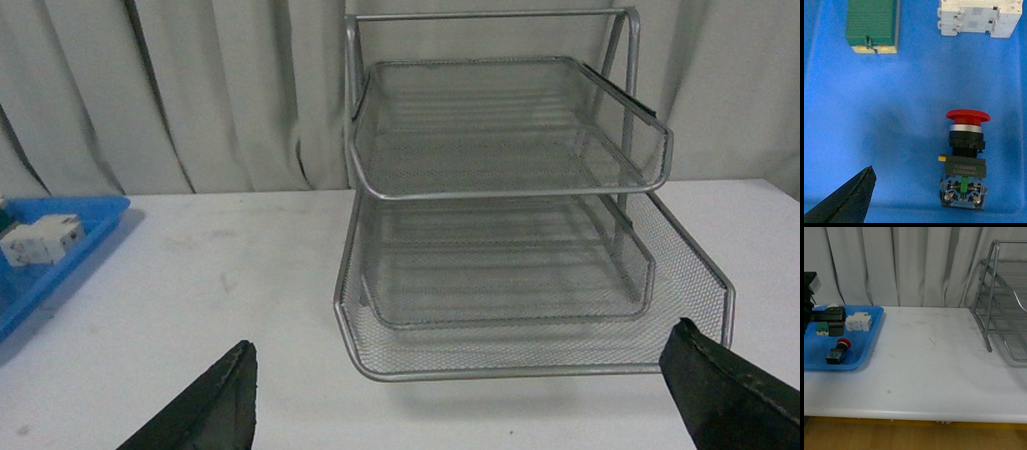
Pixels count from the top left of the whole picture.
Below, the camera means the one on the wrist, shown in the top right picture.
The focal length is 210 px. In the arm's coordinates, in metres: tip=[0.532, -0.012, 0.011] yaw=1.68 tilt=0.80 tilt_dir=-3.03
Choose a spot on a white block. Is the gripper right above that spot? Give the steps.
White block: at (979, 18)
Spot straight below the gripper: (946, 173)
Error right in the picture ≈ 0.031 m
Error up in the picture ≈ 0.144 m
Picture right, in the arm's axes = (cos(yaw), sin(yaw)) = (cos(1.68), sin(1.68)) = (-0.109, 0.994)
Picture up, in the arm's axes = (-sin(yaw), cos(yaw)) = (-0.994, -0.109)
Move = error right · picture right + error up · picture up = 0.031 · (-0.109, 0.994) + 0.144 · (-0.994, -0.109) = (-0.147, 0.015) m
Goal = tip + move = (0.532, -0.012) + (-0.147, 0.015) = (0.385, 0.003) m
Distance to move = √((-0.147)² + 0.015²) = 0.148 m
Lined up (within 0.02 m)? 0.148 ≥ 0.02, so no
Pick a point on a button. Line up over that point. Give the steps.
Button: at (964, 154)
Spot straight below the gripper: (946, 173)
Error right in the picture ≈ 0.014 m
Error up in the picture ≈ 0.016 m
Picture right, in the arm's axes = (cos(yaw), sin(yaw)) = (cos(1.68), sin(1.68)) = (-0.109, 0.994)
Picture up, in the arm's axes = (-sin(yaw), cos(yaw)) = (-0.994, -0.109)
Move = error right · picture right + error up · picture up = 0.014 · (-0.109, 0.994) + 0.016 · (-0.994, -0.109) = (-0.017, 0.012) m
Goal = tip + move = (0.532, -0.012) + (-0.017, 0.012) = (0.515, 0.000) m
Distance to move = √((-0.017)² + 0.012²) = 0.021 m
Lined up already (within 0.02 m)? 0.021 ≥ 0.02, so no
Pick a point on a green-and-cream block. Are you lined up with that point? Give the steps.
Green-and-cream block: at (872, 25)
Spot straight below the gripper: (946, 173)
Error right in the picture ≈ -0.068 m
Error up in the picture ≈ 0.130 m
Picture right, in the arm's axes = (cos(yaw), sin(yaw)) = (cos(1.68), sin(1.68)) = (-0.109, 0.994)
Picture up, in the arm's axes = (-sin(yaw), cos(yaw)) = (-0.994, -0.109)
Move = error right · picture right + error up · picture up = -0.068 · (-0.109, 0.994) + 0.130 · (-0.994, -0.109) = (-0.122, -0.082) m
Goal = tip + move = (0.532, -0.012) + (-0.122, -0.082) = (0.410, -0.094) m
Distance to move = √((-0.122)² + (-0.082)²) = 0.147 m
Lined up (within 0.02 m)? 0.147 ≥ 0.02, so no
